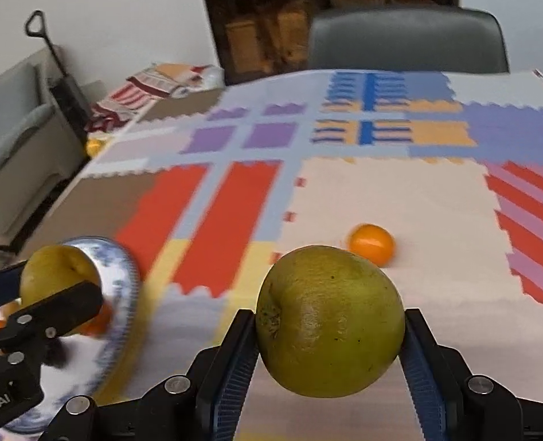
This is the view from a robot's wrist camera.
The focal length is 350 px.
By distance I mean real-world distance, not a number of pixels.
direct distance the spot at pixel x=218, y=404–the spot at pixel x=406, y=273:
20.4 centimetres
direct distance the spot at pixel x=372, y=167–the spot at pixel x=356, y=268:
26.6 centimetres
direct distance the spot at pixel x=157, y=375–the spot at pixel x=488, y=108:
48.2 centimetres
range to the spot at pixel x=356, y=268:
9.7 centimetres
range to the spot at pixel x=372, y=167:
34.2 centimetres
